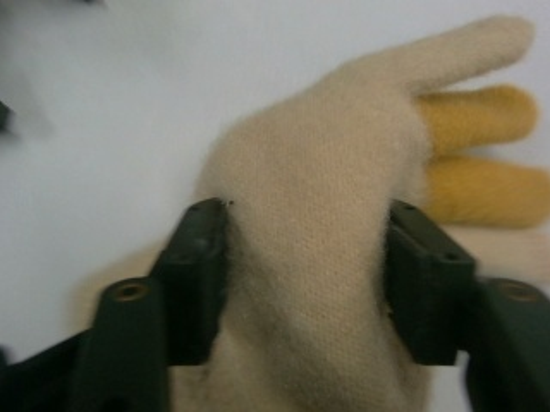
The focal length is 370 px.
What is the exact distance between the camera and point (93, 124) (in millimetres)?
170

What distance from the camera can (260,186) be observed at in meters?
0.098

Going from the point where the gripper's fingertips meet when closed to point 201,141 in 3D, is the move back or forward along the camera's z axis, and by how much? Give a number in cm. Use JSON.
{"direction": "forward", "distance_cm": 5.3}

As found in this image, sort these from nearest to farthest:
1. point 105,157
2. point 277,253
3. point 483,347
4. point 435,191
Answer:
point 483,347 → point 277,253 → point 435,191 → point 105,157

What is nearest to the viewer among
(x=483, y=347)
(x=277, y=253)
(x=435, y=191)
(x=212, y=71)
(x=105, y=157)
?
(x=483, y=347)

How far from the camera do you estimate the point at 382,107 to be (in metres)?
0.106

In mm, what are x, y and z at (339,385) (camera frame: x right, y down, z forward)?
(14, 40, 82)

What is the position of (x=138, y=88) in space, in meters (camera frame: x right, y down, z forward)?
(-0.066, -0.057, 0.179)

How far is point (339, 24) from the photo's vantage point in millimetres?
196

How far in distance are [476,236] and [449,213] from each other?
0.59 inches

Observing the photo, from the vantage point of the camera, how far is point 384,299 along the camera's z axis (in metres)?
0.089

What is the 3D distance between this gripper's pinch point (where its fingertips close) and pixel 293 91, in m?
0.088

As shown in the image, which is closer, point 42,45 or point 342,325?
point 342,325

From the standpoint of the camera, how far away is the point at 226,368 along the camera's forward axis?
9.6 cm

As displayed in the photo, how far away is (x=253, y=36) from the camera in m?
0.194

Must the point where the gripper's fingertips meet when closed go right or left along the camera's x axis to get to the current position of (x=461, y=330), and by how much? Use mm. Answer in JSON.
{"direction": "right", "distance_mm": 30}

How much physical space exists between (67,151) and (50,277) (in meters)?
0.057

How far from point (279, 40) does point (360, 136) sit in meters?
0.117

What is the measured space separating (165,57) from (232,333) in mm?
148

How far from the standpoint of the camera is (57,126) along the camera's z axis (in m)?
0.169

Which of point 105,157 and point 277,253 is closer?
point 277,253

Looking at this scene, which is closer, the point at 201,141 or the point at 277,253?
the point at 277,253

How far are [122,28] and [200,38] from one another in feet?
0.142

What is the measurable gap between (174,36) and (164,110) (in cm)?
4.9

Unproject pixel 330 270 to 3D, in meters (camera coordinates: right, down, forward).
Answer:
(0.013, 0.015, 0.086)

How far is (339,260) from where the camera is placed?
87 mm

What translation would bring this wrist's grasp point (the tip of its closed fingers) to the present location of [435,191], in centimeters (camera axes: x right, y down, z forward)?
(4.5, -1.1, 0.9)
